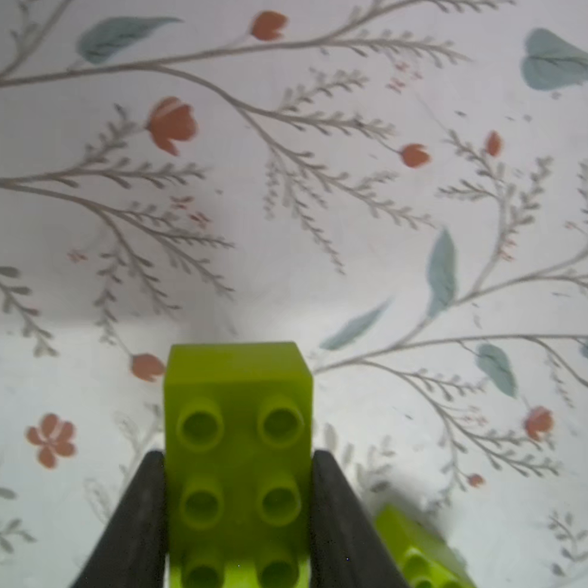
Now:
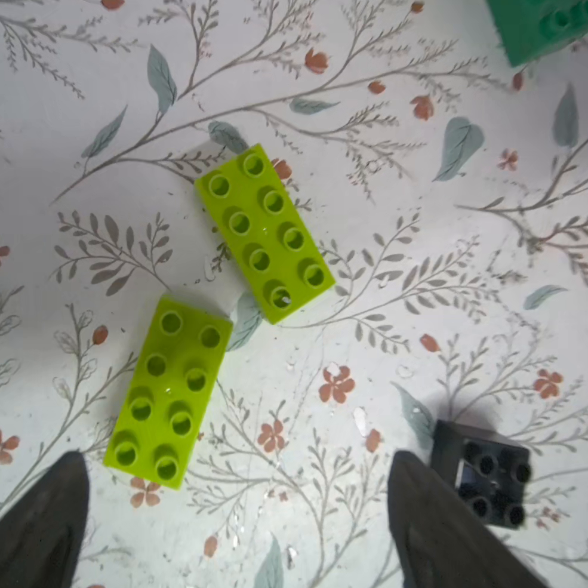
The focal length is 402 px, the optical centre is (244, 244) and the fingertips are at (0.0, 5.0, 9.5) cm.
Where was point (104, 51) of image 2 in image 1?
[385, 219]
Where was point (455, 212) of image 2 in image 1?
out of view
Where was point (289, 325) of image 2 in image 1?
out of view
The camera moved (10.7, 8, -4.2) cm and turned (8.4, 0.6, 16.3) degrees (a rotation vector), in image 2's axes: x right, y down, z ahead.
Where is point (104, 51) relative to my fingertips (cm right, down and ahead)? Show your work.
In image 1: (385, 219)
Lens distortion: small
Corrected for the turn = (385, 219) rotated by (-8.4, -0.6, -16.3) degrees = (375, 240)
Disparity in x = 375 - 104 = 271 px
Pixels from centre = 375 - 244 = 131 px
Depth = (focal length × move right - pixels from centre × move ahead) / disparity = (402 × 10.7 - 131 × (-4.2)) / 271 = (4301.4 - (-550.2)) / 271 = 4851.6 / 271 = 17.9 cm
Right of the camera ≈ -6.2 cm
Down from the camera ≈ -8.1 cm
From the fingertips = (right, down, depth) - fingertips = (-6.2, -8.1, 17.9) - (0.0, 5.0, 9.5) = (-6.2, -13.1, 8.4) cm
Between the fingers? no
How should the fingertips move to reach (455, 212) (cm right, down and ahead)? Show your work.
In image 1: out of view, so can't triangulate
Estimated depth ≈ 18.9 cm
Right of the camera = (x - centre x) × depth / focal length = (455 - 244) × 18.9 / 402 = 9.9 cm
Down from the camera = (y - centre y) × depth / focal length = (212 - 244) × 18.9 / 402 = -1.5 cm
From the fingertips = (right, down, depth) - fingertips = (9.9, -1.5, 18.9) - (0.0, 5.0, 9.5) = (9.9, -6.5, 9.4) cm
Between the fingers? no
